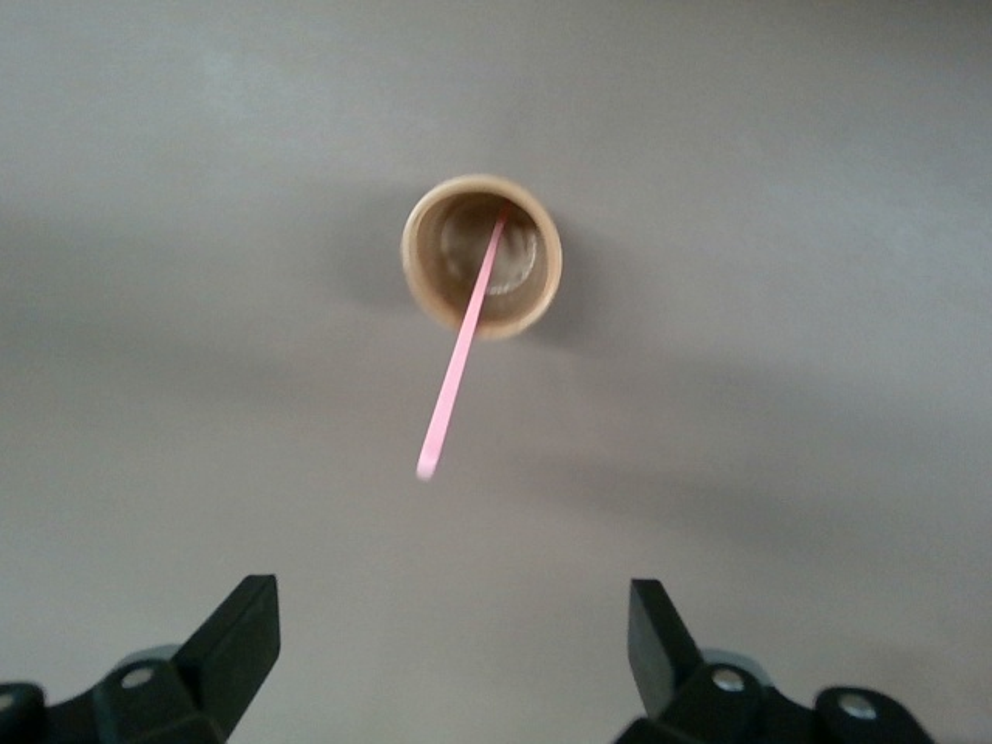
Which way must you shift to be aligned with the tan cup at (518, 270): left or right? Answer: right
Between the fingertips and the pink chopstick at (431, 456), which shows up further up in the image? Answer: the pink chopstick at (431, 456)
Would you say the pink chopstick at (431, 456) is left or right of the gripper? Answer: left
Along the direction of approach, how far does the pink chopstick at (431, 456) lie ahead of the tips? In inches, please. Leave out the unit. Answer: 3.7
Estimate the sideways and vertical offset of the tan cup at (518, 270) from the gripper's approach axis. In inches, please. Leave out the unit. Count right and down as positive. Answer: 1.0, -4.0
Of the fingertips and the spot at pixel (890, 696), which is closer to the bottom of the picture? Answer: the spot at pixel (890, 696)
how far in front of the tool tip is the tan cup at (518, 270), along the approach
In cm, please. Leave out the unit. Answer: 27.0
